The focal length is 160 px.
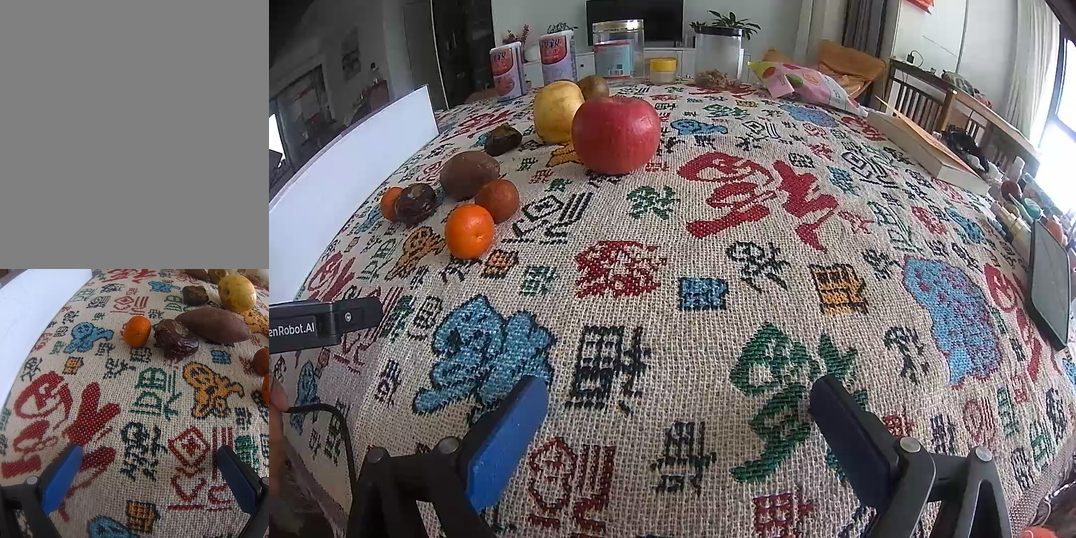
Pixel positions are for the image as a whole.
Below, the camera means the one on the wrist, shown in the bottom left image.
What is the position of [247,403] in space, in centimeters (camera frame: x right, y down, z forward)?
(10.2, 0.0, 12.1)

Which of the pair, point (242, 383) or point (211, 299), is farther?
point (211, 299)

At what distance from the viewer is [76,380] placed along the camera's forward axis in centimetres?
14.8

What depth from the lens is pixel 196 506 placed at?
0.091m

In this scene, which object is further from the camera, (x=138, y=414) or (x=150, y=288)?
(x=150, y=288)

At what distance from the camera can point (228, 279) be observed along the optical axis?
6.19 inches

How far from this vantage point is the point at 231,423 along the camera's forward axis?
0.115m

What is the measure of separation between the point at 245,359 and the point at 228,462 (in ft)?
0.414

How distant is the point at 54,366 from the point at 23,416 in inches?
2.45

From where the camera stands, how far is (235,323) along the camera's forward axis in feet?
0.416

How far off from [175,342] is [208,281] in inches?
11.15

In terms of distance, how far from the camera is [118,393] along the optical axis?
137 millimetres

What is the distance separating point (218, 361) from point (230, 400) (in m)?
0.046

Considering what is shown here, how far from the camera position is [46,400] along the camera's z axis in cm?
14.1

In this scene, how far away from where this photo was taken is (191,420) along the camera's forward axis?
0.396 ft

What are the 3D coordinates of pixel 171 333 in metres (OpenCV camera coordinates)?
(0.032, -0.063, 0.132)

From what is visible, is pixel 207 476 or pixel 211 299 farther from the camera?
pixel 211 299
